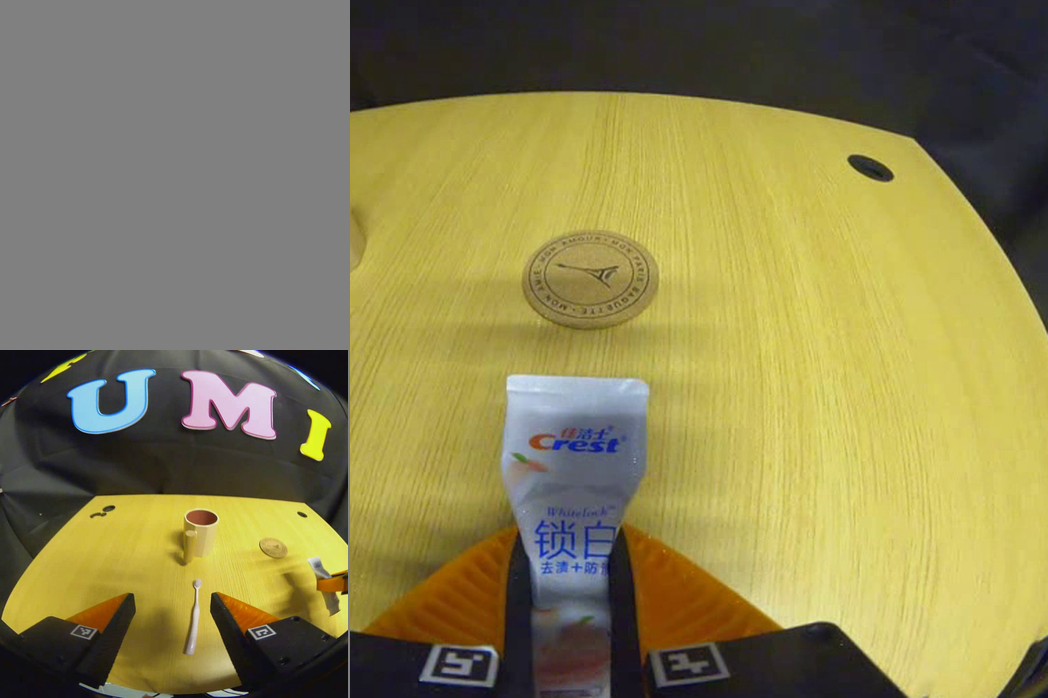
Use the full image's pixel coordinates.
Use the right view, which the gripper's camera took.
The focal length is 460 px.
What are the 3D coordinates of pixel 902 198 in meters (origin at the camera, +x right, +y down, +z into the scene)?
(0.250, -0.184, 0.448)

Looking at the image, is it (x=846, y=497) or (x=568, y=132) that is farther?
(x=568, y=132)

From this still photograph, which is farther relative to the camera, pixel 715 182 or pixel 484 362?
pixel 715 182

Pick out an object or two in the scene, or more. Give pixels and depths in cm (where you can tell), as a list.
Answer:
- desk (842, 385): 29.5 cm
- toothpaste (575, 482)

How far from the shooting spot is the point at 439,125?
0.41 m

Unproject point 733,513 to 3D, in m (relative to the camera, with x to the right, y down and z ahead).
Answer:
(0.024, 0.102, 0.233)

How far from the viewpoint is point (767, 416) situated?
271mm

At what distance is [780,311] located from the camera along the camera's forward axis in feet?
1.05

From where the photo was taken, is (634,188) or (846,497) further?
(634,188)

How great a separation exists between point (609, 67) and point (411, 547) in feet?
1.88

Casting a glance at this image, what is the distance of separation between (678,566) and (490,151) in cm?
45.7

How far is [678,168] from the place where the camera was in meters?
0.40

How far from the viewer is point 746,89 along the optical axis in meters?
0.47

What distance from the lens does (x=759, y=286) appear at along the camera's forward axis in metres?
0.33

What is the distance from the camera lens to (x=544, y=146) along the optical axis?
401 mm

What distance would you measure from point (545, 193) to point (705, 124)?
0.768 ft

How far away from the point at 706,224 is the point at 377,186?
13.12 inches

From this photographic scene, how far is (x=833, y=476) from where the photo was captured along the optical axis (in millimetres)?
256
